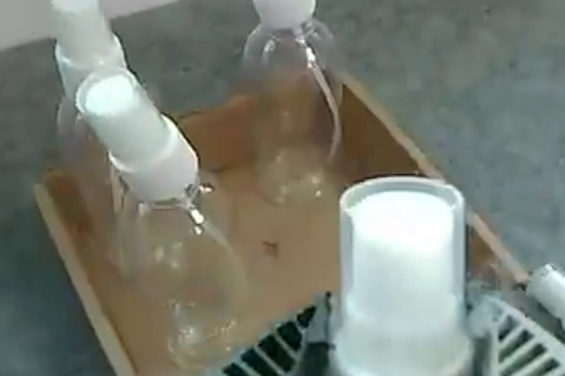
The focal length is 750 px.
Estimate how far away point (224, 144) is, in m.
0.37
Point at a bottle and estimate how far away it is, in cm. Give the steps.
Pixel: (291, 52)
Edges: (242, 62), (336, 54)
Size in pixels = √((336 − 242)² + (62 − 54)²) = 94 px
Actual size ≈ 4.0 cm
Distance = focal length × actual size ÷ size in pixels = 750 × 4.0 ÷ 94 = 31.9 cm
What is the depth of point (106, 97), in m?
0.20
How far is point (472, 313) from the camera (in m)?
0.12
